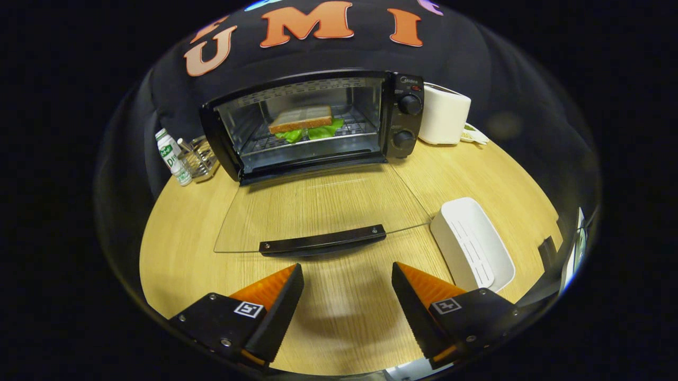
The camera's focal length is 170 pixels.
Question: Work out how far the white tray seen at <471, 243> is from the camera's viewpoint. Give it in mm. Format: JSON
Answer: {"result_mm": 151}

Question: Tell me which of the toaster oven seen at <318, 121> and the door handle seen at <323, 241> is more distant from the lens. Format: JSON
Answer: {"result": "toaster oven"}

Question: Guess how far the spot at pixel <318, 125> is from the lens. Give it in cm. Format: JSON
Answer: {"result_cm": 24}

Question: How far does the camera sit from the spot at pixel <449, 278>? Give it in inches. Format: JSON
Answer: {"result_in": 6}

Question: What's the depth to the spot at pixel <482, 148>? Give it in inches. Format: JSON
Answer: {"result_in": 15}

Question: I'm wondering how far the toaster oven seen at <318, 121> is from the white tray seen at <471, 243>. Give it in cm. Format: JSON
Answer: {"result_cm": 28}

